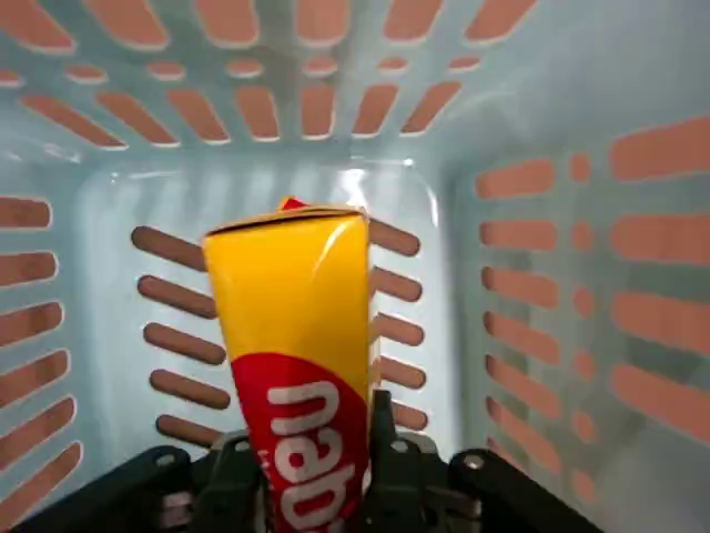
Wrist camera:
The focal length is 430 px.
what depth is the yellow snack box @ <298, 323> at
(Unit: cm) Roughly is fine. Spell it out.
nine centimetres
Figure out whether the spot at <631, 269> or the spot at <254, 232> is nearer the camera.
the spot at <254, 232>
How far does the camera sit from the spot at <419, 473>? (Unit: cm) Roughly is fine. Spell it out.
ten centimetres
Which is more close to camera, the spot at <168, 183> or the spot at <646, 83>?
the spot at <646, 83>
